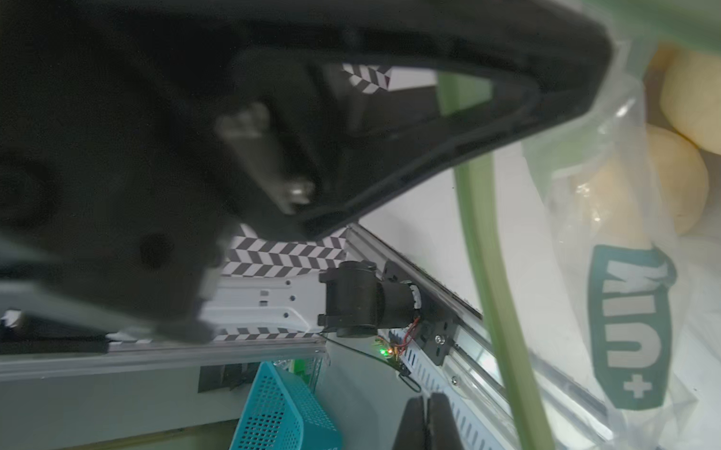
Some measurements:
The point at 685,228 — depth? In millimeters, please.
~182 millimetres

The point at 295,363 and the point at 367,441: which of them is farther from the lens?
the point at 295,363

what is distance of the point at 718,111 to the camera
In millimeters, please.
~151 millimetres

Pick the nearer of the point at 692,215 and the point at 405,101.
the point at 405,101

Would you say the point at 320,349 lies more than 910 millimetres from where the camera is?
no

